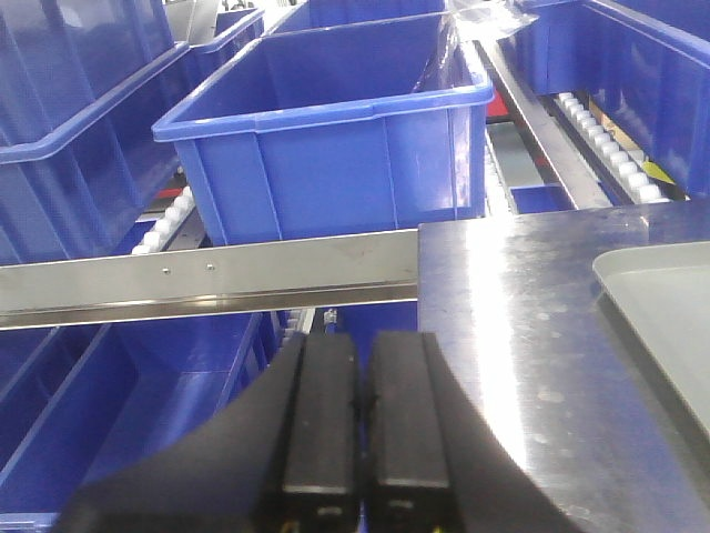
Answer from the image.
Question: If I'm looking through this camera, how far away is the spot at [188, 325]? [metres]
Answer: Close to 1.164 m.

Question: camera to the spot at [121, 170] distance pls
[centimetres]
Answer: Looks like 77.4 cm.

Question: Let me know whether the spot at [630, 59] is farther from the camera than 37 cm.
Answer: Yep.

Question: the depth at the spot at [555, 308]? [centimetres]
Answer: It's about 39.3 cm away.

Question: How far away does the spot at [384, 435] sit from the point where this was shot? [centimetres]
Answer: 8.3 cm, roughly.

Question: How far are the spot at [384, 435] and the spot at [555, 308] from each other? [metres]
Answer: Around 0.343 m.

